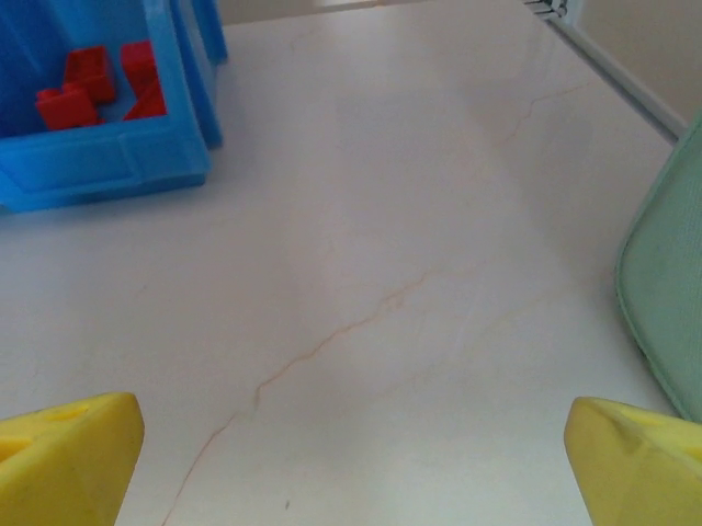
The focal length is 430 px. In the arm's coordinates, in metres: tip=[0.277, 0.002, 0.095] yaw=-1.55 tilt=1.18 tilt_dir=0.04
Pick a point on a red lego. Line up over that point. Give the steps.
Red lego: pixel (89, 68)
Spot straight below the gripper: (367, 502)
Gap right in the picture ≈ -0.221 m
Gap up in the picture ≈ 0.312 m
Picture right, in the arm's axes = (cos(yaw), sin(yaw)) = (cos(-1.55), sin(-1.55)) = (0.021, -1.000)
Picture up, in the arm's axes = (-sin(yaw), cos(yaw)) = (1.000, 0.021)
Move = gap right * picture right + gap up * picture up = -0.221 * (0.021, -1.000) + 0.312 * (1.000, 0.021) = (0.307, 0.228) m
New position = tip + move = (0.277, 0.002) + (0.307, 0.228) = (0.584, 0.230) m
Length of the move = sqrt(0.307^2 + 0.228^2) = 0.382 m
Lined up before the move (within 0.02 m)? 0.382 >= 0.02, so no
